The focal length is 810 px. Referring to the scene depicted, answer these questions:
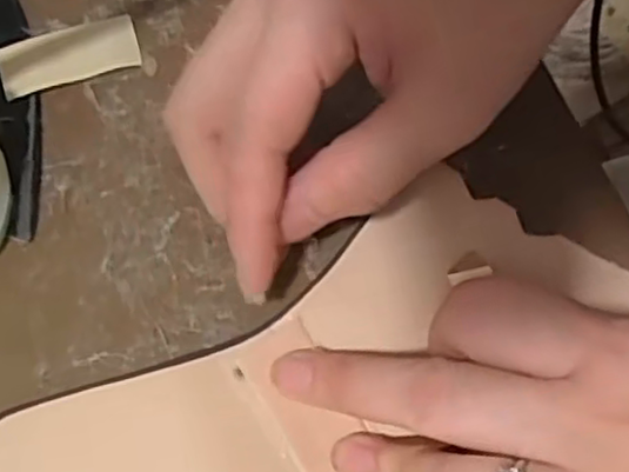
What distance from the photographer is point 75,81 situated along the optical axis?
0.960 feet

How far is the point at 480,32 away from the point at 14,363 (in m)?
0.16

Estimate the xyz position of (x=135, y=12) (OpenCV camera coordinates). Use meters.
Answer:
(-0.069, -0.085, 0.312)

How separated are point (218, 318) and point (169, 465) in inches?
1.92

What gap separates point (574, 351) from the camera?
18.9 cm

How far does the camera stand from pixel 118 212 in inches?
10.63

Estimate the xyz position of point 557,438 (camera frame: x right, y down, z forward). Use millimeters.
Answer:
(53, 45, 181)

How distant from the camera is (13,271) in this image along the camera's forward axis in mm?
260

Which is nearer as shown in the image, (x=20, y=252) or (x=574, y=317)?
(x=574, y=317)

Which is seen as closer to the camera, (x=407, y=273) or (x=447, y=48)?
(x=447, y=48)

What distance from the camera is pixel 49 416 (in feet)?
0.75

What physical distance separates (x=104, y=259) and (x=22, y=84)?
0.08 meters

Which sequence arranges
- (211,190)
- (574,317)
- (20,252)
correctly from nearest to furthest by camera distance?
(574,317) < (211,190) < (20,252)

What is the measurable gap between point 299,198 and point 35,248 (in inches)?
3.80

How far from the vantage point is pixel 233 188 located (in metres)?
0.22

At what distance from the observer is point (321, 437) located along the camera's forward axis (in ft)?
0.76

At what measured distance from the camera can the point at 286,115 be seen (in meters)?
0.21

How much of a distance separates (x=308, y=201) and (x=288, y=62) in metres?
0.04

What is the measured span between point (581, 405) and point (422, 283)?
7.6 centimetres

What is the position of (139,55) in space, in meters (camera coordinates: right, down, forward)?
(-0.065, -0.066, 0.299)

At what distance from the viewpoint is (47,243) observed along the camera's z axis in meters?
0.27

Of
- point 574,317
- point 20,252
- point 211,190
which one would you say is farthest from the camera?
point 20,252

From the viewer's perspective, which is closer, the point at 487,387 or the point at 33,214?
the point at 487,387
